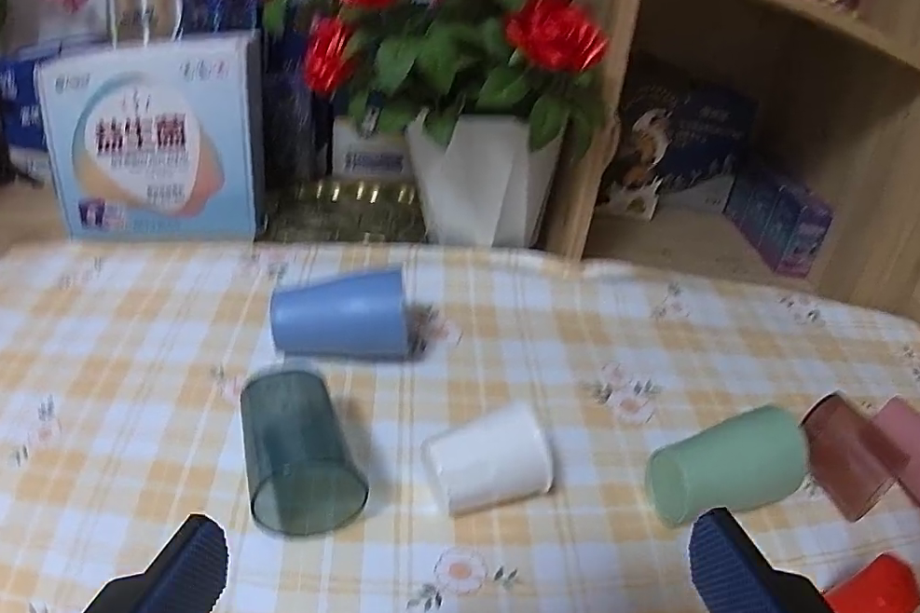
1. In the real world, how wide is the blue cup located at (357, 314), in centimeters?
6.1
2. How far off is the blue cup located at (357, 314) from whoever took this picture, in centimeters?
43.1
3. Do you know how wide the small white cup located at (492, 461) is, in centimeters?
7.6
